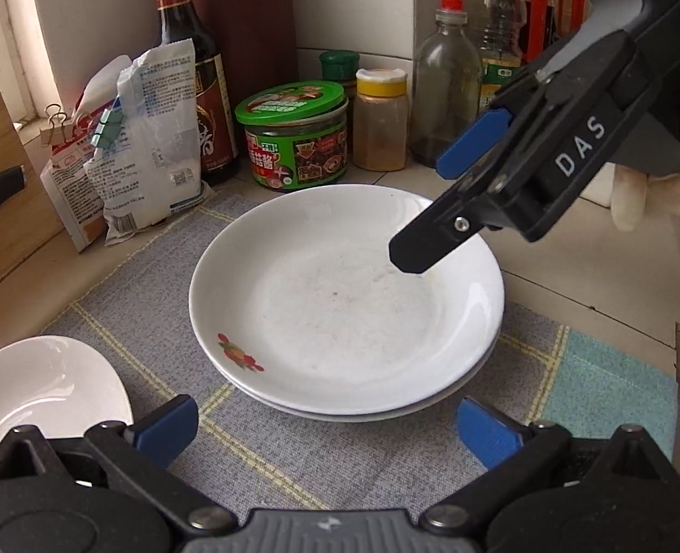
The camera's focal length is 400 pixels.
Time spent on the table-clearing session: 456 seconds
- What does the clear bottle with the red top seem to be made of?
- It seems to be made of clear glass or plastic.
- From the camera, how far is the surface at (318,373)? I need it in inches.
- From where the picture was taken, the surface at (318,373) is about 8.5 inches away.
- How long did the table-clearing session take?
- 456 seconds
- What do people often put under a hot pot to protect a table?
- A trivet
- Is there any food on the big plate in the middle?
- No, the big plate is empty.
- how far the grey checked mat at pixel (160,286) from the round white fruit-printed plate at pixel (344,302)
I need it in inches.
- Straight-line distance, the grey checked mat at pixel (160,286) to the round white fruit-printed plate at pixel (344,302): 5.4 inches.
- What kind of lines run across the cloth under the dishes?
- Yellow stitched-looking lines
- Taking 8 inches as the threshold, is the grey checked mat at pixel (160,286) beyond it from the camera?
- Yes
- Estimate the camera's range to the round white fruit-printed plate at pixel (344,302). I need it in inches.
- The round white fruit-printed plate at pixel (344,302) sits 10.1 inches from the camera.
